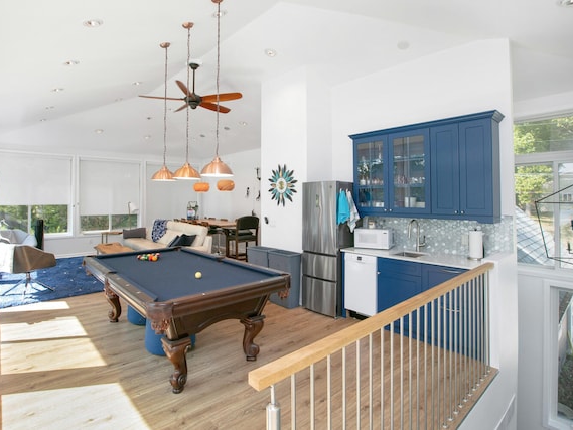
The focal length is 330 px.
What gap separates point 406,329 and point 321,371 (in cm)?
136

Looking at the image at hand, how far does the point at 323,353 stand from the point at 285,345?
2331 mm

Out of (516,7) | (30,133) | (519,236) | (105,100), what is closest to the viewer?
(516,7)

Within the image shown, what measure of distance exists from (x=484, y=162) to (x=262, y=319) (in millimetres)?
2717

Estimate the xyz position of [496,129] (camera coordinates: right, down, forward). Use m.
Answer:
(2.17, -0.88, 3.45)

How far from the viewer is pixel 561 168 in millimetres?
4344

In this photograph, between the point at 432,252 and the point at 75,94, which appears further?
the point at 75,94

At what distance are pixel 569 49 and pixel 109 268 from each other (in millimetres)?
5023

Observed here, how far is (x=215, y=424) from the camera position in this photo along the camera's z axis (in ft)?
7.42

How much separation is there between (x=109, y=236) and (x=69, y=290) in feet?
12.7

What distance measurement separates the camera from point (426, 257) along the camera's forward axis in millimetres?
3809

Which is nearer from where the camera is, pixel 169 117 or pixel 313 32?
pixel 313 32

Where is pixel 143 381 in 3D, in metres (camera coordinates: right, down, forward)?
(-1.20, 1.40, 2.79)

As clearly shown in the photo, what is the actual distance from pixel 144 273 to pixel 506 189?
387cm

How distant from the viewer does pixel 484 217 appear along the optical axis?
132 inches

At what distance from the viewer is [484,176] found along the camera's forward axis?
3.37 metres

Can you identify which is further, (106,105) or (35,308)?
(106,105)

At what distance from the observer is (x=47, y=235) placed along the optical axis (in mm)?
8143

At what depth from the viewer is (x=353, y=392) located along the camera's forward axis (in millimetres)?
2672

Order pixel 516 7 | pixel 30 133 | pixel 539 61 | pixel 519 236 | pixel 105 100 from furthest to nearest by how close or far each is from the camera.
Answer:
pixel 30 133 > pixel 105 100 > pixel 519 236 > pixel 539 61 > pixel 516 7

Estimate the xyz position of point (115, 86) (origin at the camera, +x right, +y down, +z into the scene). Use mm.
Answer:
(-2656, -1998, 5140)

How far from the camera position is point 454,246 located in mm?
3970

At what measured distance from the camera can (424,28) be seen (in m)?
3.45
